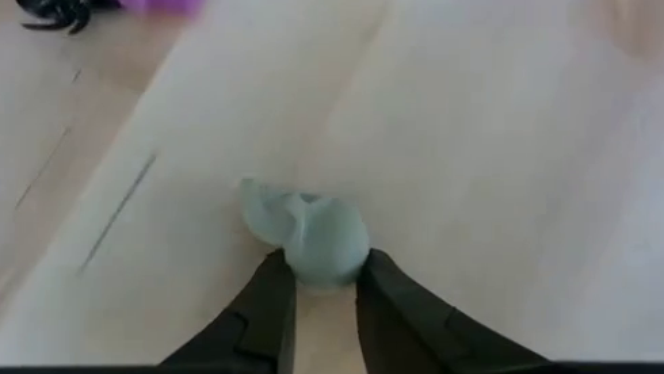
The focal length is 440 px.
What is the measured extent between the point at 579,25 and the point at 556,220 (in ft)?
0.183

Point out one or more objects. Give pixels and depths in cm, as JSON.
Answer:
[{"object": "pale cream-green skull trinket", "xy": [306, 231], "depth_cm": 10.4}]

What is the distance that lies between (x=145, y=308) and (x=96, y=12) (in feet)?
0.264

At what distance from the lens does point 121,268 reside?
0.354 ft

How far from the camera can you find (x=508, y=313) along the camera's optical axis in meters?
0.118

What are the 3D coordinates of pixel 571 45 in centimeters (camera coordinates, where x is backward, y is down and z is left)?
(-13.0, -3.9, -6.6)

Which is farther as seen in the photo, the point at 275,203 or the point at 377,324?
the point at 275,203

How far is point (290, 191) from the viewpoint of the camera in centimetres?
11.5

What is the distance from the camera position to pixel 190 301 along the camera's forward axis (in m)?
0.109

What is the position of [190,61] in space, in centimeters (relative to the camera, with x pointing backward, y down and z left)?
(-11.7, -3.4, 3.8)

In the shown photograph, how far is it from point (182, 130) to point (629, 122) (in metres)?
0.122

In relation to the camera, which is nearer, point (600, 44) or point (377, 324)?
point (377, 324)

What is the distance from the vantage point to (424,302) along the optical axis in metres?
0.080

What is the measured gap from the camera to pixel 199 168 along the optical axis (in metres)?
0.114

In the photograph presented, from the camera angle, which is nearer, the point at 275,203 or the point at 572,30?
the point at 275,203

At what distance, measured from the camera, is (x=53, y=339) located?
4.08 inches

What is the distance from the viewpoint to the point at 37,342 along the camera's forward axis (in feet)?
0.338
